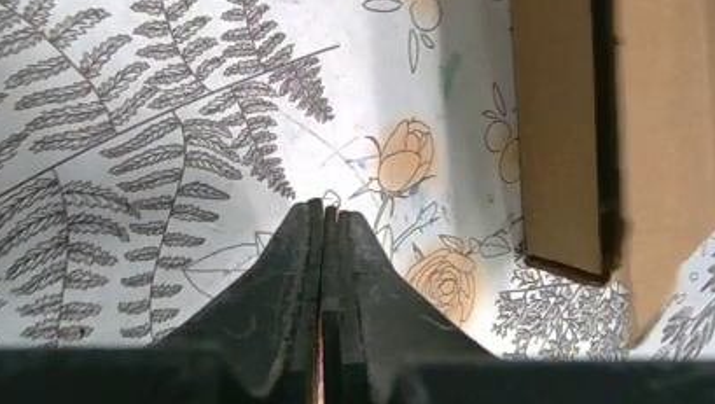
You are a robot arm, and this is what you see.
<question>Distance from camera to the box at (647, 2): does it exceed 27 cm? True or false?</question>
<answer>false</answer>
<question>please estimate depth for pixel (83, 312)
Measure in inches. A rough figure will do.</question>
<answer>approximately 6 in</answer>
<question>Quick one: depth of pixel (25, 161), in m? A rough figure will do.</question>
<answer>approximately 0.13 m</answer>
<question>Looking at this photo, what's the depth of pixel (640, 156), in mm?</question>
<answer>approximately 171 mm</answer>
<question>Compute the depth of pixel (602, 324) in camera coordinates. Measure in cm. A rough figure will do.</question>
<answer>approximately 25 cm</answer>
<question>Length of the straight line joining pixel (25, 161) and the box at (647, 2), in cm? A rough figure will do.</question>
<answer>approximately 13 cm</answer>
